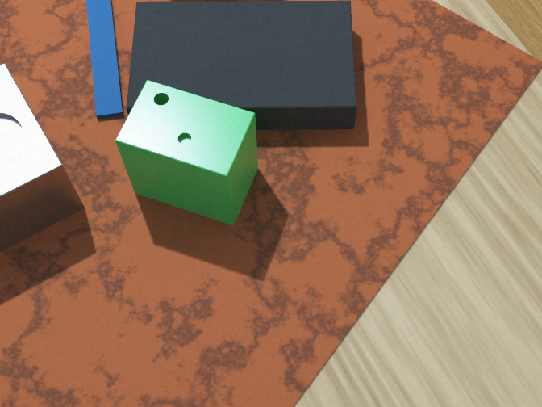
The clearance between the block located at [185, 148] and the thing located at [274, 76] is 0.4cm.
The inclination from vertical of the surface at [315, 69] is 90 degrees.
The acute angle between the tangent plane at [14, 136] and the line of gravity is 90 degrees.
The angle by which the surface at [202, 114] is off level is 0 degrees.
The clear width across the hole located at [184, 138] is 0.7cm.
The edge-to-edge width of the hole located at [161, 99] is 0.8cm.
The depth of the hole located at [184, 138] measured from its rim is 0.3cm.
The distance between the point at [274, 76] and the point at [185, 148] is 9.3cm.
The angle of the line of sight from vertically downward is 26 degrees.
